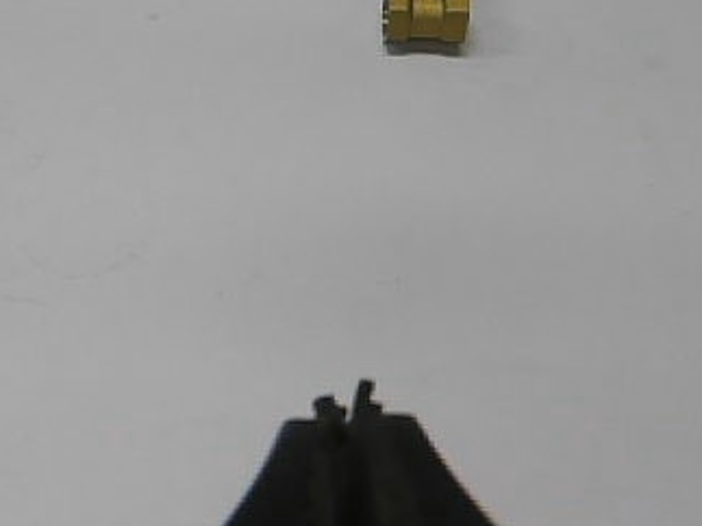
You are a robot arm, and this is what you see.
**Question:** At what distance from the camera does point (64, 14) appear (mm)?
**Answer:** Somewhere near 451mm.

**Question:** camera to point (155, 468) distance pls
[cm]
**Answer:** The depth is 33.6cm.

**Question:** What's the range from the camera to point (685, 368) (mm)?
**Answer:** Roughly 370mm.

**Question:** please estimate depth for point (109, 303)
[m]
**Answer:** 0.370m, roughly.

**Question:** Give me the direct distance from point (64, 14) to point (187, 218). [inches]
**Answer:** The distance is about 4.8in.

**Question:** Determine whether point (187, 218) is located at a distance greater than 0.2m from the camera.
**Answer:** yes

